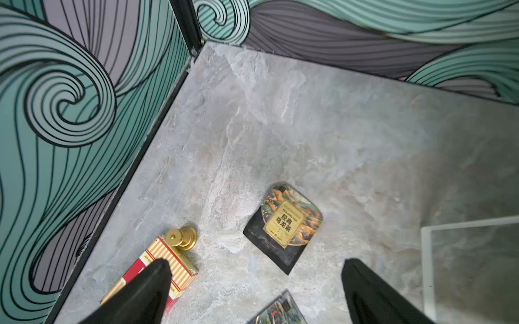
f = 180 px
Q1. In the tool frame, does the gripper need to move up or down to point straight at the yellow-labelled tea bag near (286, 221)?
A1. Down

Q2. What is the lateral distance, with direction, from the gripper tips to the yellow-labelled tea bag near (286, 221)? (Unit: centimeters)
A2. Right: 4.2 centimeters

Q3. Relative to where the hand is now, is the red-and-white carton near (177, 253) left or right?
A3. Left

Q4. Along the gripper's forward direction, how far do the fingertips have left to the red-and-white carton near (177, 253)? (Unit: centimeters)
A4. 9.5 centimeters

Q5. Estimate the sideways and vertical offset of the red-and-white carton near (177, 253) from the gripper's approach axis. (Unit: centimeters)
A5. Left: 9.9 centimeters / down: 10.9 centimeters

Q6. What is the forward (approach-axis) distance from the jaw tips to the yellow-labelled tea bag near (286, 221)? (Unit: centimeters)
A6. 12.8 centimeters

